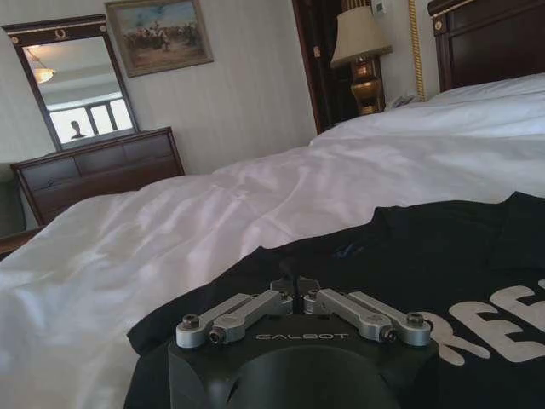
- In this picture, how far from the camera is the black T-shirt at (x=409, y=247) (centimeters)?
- 35.2 cm
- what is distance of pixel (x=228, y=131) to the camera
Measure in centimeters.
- 338.7 cm
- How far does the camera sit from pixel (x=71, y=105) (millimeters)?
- 2803 mm
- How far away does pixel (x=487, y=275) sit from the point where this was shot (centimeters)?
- 27.8 cm
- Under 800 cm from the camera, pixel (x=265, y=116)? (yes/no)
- yes
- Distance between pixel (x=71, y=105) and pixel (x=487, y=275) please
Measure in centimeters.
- 328.8 cm
